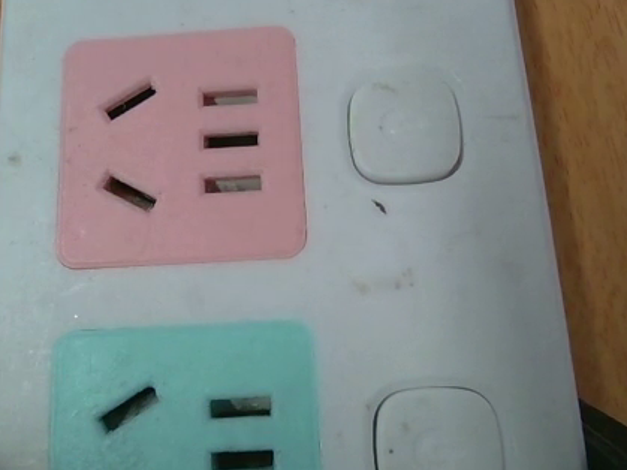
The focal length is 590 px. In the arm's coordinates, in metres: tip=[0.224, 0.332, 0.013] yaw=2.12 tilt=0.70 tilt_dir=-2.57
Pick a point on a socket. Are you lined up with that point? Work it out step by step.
Socket: at (187, 464)
Spot straight below the gripper: (274, 422)
Offset right in the picture ≈ -0.010 m
Offset up in the picture ≈ -0.003 m
Picture right, in the arm's axes = (cos(yaw), sin(yaw)) = (cos(2.12), sin(2.12)) = (-0.522, 0.853)
Picture up, in the arm's axes = (-sin(yaw), cos(yaw)) = (-0.853, -0.522)
Move = offset right · picture right + offset up · picture up = -0.010 · (-0.522, 0.853) + (-0.003) · (-0.853, -0.522) = (0.008, -0.007) m
Goal = tip + move = (0.224, 0.332) + (0.008, -0.007) = (0.232, 0.325) m
Length of the move = √(0.008² + (-0.007)²) = 0.011 m
Lined up (within 0.02 m)? 0.011 < 0.02, so yes
